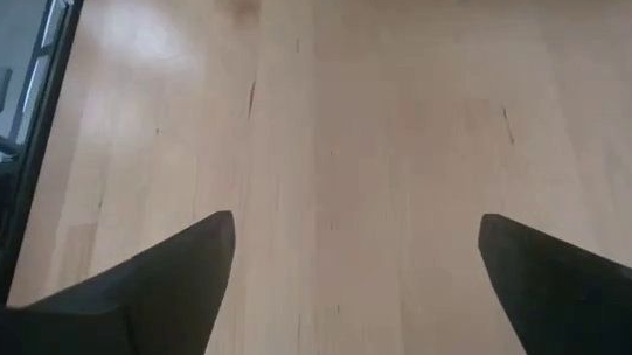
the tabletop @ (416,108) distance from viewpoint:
224 mm
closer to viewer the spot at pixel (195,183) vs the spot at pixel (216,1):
the spot at pixel (195,183)
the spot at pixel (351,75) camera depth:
250 mm
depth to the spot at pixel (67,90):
375 mm
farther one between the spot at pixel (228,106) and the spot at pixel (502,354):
the spot at pixel (228,106)
